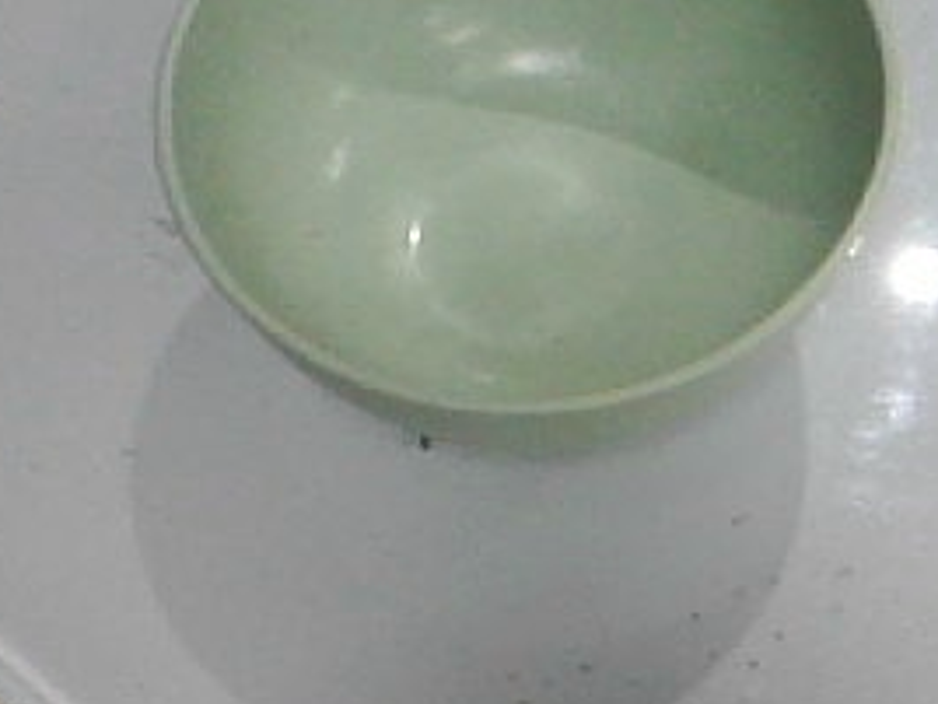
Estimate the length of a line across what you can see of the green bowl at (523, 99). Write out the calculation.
True span ~ 12.8 cm
Edges: (162, 112), (883, 112)
Span in the image = 883 - 162 = 721 px
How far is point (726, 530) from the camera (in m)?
0.344
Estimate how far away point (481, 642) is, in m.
0.335
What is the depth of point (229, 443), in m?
0.353
